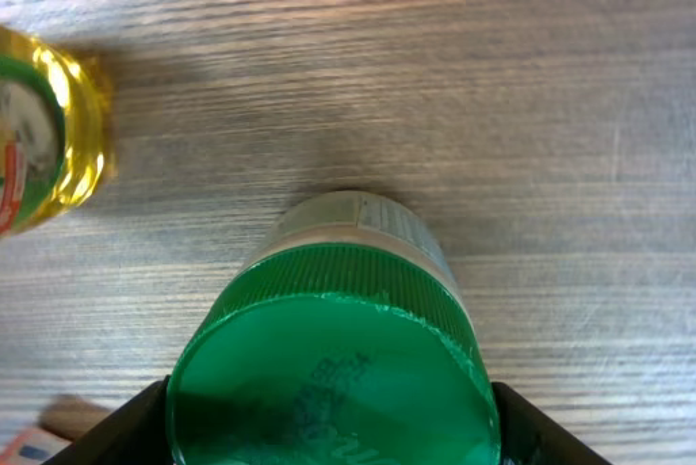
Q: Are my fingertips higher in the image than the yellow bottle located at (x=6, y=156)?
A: no
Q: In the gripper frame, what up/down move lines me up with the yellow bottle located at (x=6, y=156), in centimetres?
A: up by 4.4
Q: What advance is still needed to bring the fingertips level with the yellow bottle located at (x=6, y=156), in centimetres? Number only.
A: 4.1
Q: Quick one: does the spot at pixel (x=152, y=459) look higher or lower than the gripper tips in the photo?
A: lower
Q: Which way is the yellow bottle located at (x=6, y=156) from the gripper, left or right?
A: left
